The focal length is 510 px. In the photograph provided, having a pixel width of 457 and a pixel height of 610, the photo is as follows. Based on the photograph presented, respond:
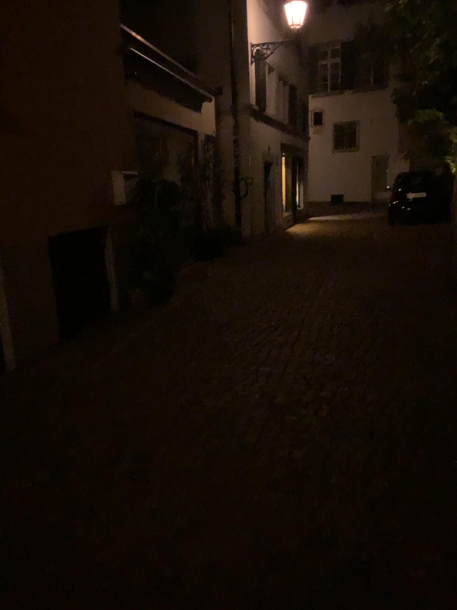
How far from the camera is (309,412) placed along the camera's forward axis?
127 inches

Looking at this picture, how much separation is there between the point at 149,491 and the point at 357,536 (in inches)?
38.4

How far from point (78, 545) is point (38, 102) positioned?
3.58m

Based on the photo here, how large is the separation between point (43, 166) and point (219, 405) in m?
2.57

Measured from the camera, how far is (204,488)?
8.07ft

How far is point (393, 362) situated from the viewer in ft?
13.1

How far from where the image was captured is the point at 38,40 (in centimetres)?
425

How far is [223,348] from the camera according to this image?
450 centimetres

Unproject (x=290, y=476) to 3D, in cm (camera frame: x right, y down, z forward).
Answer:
(31, 89, 253)

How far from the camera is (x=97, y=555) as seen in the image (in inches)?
80.0

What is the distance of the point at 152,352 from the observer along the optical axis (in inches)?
173

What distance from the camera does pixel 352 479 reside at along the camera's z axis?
2.49m

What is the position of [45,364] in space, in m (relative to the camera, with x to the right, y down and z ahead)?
(-1.49, 0.54, 4.14)

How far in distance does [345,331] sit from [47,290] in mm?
2756

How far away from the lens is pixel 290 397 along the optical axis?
136 inches

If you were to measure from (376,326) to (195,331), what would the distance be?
5.82 feet

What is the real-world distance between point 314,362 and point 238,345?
0.76 metres

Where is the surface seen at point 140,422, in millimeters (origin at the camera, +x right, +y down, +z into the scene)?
(-541, 767, 3145)
